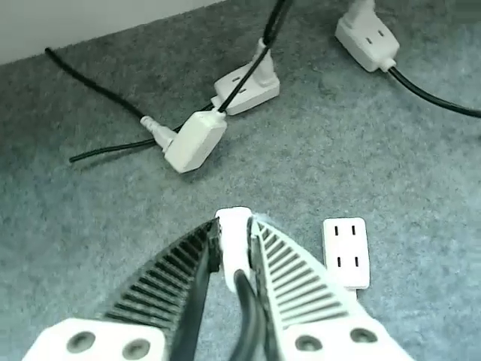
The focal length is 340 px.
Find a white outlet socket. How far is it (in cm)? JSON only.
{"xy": [346, 252], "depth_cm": 23.8}
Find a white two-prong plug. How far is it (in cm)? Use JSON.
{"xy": [233, 226], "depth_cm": 13.3}
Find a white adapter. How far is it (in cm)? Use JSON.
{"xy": [195, 141], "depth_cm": 25.2}
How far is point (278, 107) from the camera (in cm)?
29.1
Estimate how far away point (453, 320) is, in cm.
24.2
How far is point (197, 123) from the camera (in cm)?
24.9
